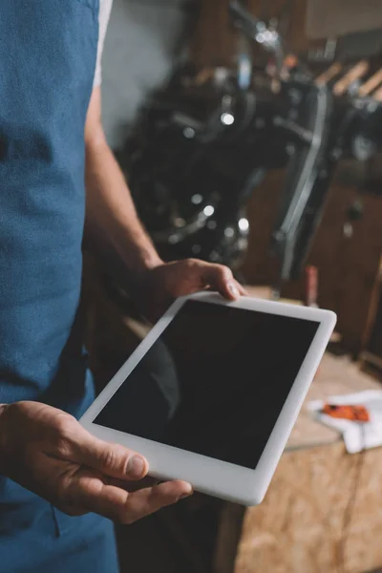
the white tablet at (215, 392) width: 17.8 centimetres.
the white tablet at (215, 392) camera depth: 74.5 centimetres.
